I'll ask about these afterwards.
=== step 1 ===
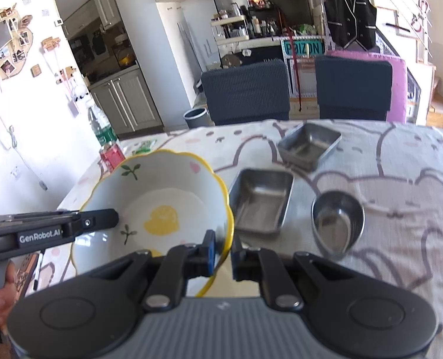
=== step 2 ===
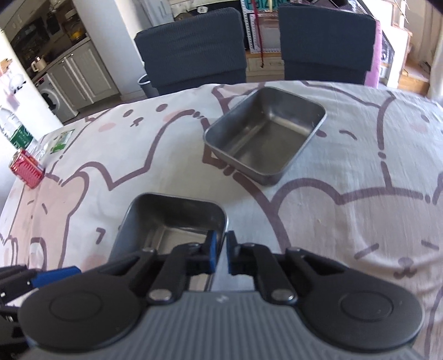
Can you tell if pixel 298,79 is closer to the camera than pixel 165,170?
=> No.
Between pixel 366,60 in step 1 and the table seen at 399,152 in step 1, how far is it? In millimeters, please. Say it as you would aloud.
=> Six hundred thirteen millimetres.
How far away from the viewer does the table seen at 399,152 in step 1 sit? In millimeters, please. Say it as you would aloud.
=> Four hundred millimetres.
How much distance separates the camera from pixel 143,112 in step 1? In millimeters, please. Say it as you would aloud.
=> Two thousand five hundred twenty-two millimetres.
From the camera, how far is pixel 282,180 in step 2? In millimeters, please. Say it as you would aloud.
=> Two hundred thirty-six millimetres.
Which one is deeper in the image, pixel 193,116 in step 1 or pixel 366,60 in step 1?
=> Pixel 193,116 in step 1.
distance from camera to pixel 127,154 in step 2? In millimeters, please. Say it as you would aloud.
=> Three hundred nineteen millimetres.
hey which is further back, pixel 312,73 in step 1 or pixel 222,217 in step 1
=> Pixel 312,73 in step 1.
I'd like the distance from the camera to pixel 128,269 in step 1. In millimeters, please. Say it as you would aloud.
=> Seventy-one millimetres.
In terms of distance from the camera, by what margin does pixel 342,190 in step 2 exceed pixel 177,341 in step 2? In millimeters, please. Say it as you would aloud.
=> One hundred seventy-two millimetres.
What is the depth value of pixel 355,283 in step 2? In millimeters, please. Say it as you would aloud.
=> Fifty-four millimetres.
